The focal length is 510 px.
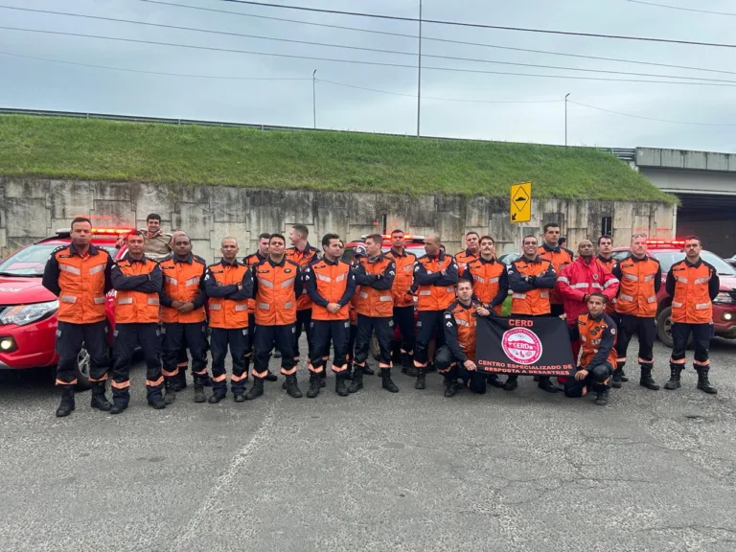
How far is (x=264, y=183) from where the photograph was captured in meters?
17.7

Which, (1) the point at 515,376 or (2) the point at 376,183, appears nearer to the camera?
(1) the point at 515,376

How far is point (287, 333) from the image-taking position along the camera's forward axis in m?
6.11

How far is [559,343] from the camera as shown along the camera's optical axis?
6172 mm

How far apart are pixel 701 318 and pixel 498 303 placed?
100 inches

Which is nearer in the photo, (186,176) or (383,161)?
(186,176)

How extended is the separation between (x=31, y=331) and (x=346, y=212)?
13.5 m

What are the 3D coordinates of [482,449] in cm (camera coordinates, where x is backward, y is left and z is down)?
(-449, -102, 155)

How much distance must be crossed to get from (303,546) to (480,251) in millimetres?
4862

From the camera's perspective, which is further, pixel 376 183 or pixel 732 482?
pixel 376 183

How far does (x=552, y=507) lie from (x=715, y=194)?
30809mm

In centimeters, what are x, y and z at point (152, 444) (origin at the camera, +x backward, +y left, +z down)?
(-460, 196, 153)

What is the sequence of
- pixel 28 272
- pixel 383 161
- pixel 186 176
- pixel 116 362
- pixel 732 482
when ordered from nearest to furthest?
pixel 732 482 < pixel 116 362 < pixel 28 272 < pixel 186 176 < pixel 383 161

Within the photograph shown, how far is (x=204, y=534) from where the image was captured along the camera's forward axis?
3.14 metres

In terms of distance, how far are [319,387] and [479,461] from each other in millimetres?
2538

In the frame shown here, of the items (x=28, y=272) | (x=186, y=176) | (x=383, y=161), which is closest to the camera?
(x=28, y=272)

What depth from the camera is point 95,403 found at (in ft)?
18.4

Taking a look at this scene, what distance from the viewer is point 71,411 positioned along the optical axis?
546cm

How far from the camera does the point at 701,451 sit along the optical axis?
179 inches

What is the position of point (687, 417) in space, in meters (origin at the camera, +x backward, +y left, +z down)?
(-5.46, -3.46, 1.53)

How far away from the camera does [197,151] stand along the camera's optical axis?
19.3m

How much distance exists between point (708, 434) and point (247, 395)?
16.0ft

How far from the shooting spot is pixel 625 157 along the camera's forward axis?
26.6 meters
